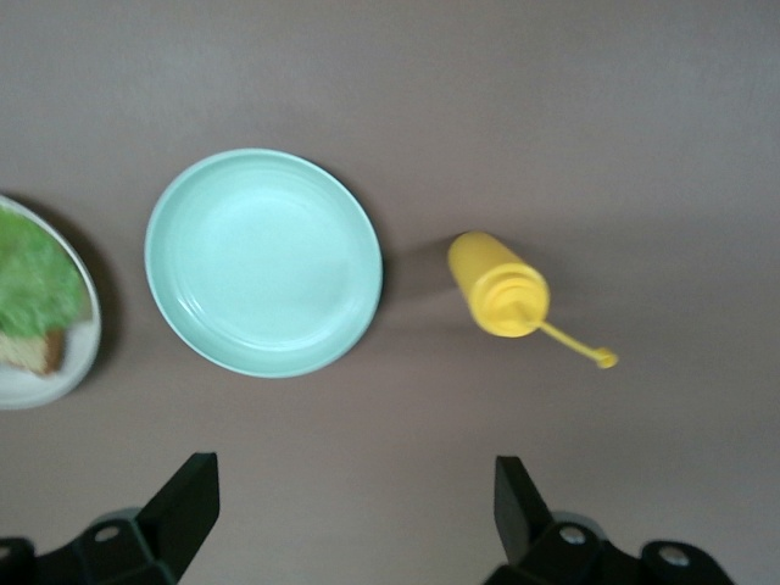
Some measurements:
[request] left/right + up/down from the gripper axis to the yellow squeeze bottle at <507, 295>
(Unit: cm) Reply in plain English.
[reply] Aligning the claw with the yellow squeeze bottle at <507, 295> in the gripper's frame takes 8.0 cm right and 4.5 cm up.
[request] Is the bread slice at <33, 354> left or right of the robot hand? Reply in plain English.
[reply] To line up with the bread slice at <33, 354>, the gripper must shift left.
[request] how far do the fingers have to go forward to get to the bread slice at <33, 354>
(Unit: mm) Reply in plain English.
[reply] In the pointing direction, the distance still to close between the jaws and the bread slice at <33, 354> is 261 mm.
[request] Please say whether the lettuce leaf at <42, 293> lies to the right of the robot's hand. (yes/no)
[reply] no
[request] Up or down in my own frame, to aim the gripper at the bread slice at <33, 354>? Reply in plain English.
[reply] For pointing at the bread slice at <33, 354>, the required vertical shift in the tool frame is down.
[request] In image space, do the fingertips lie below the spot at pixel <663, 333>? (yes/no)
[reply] Yes.
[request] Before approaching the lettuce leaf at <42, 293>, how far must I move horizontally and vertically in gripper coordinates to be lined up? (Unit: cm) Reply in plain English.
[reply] To center the lettuce leaf at <42, 293> on the tool axis, the gripper moves 28.4 cm left and 3.4 cm up.
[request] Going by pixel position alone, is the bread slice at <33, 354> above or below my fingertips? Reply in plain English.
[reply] The bread slice at <33, 354> appears above the fingertips in the picture.
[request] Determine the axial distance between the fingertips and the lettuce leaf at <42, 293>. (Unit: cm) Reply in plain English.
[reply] The axial distance from the jaws to the lettuce leaf at <42, 293> is 24.0 cm.
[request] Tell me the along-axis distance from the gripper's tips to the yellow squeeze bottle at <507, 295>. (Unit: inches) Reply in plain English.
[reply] To be level with the yellow squeeze bottle at <507, 295>, the gripper must still advance 4.8 in.
